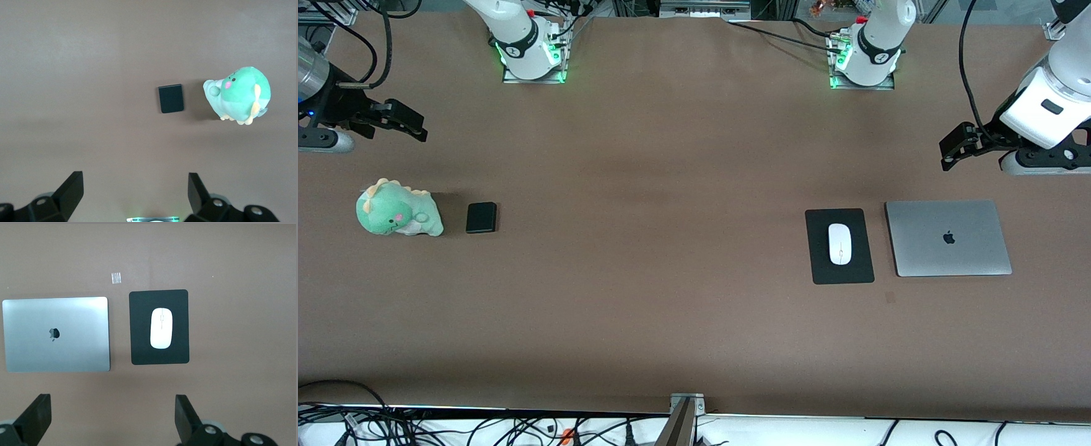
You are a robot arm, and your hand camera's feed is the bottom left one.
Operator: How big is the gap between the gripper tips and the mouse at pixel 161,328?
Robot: 0.440 meters
